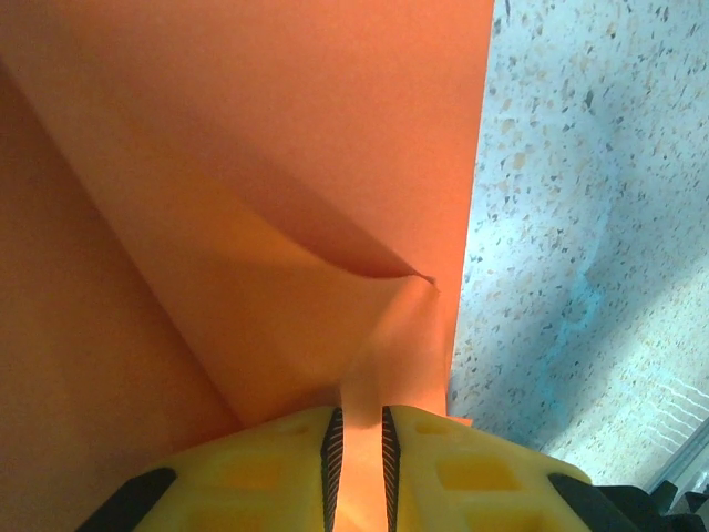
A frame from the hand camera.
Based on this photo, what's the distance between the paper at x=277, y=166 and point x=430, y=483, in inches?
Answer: About 2.0 in, straight-line.
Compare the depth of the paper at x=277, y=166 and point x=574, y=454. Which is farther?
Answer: My answer is point x=574, y=454.
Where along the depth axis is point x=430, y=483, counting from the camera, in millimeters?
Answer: It's about 59 mm away.
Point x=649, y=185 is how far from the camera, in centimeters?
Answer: Around 14.4 cm.
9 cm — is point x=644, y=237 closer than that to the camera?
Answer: no
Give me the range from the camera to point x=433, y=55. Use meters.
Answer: Roughly 0.076 m from the viewpoint.
